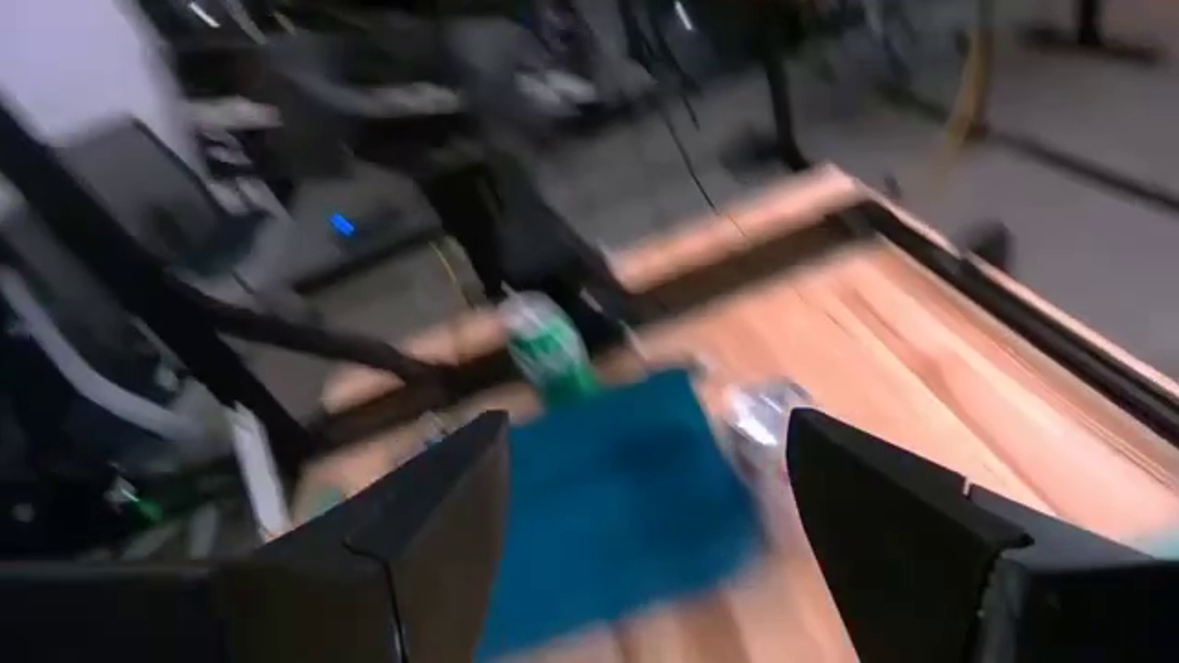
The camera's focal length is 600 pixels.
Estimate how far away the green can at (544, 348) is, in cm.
57.4
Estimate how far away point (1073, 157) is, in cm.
208.8
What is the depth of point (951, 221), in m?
2.043
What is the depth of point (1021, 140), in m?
2.270
